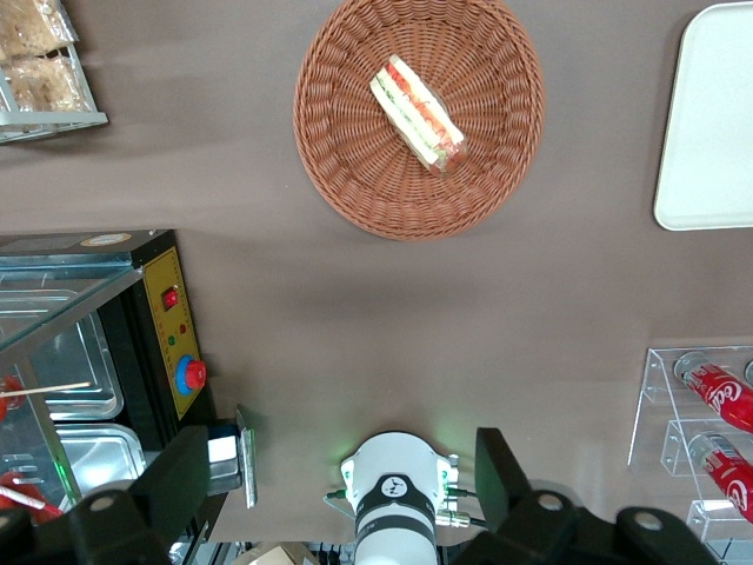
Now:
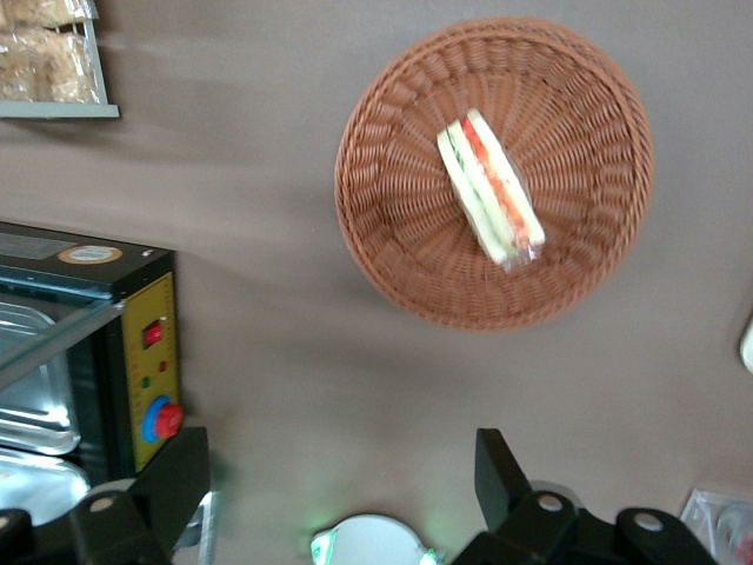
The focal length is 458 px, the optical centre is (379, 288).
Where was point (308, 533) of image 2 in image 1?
[337, 462]
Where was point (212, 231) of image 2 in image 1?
[203, 205]
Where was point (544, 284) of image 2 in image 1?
[481, 188]
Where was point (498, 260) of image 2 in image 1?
[431, 161]
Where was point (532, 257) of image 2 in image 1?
[460, 156]
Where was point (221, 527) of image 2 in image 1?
[259, 474]
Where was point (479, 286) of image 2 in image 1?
[431, 202]
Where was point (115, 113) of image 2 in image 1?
[105, 119]
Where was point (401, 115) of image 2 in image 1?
[338, 73]
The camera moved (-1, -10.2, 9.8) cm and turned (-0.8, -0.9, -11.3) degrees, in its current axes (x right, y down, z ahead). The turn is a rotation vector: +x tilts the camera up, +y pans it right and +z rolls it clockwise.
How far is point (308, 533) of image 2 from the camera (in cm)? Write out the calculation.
Same point in image 1: (337, 462)
Lens distortion: small
Corrected for the turn = (337, 462) rotated by (0.8, 0.9, 11.3) degrees = (312, 444)
Disparity in y = 444 - 533 = -89 px
Pixels from centre = 444 - 288 = 156 px
Depth = (focal length · move down - pixels from centre · move ahead) / disparity = (458 · (-10.2) - 156 · 9.8) / (-89) = (-4671.6 - 1528.8) / (-89) = -6200.4 / (-89) = 69.7 cm
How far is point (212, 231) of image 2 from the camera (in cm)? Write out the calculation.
Same point in image 1: (203, 205)
Lens distortion: small
Corrected for the turn = (203, 205) rotated by (0.8, 0.9, 11.3) degrees = (231, 167)
Disparity in y = 167 - 231 = -64 px
Pixels from centre = 167 - 288 = -121 px
Depth = (focal length · move down - pixels from centre · move ahead) / disparity = (458 · (-10.2) - (-121) · 9.8) / (-64) = (-4671.6 - (-1185.8)) / (-64) = -3485.8 / (-64) = 54.5 cm
